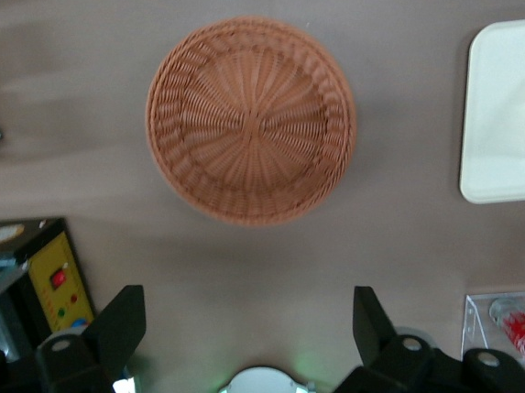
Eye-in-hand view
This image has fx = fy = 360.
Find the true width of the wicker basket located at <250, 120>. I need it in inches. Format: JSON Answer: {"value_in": 11.4}
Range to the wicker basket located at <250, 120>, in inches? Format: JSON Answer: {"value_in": 21.0}
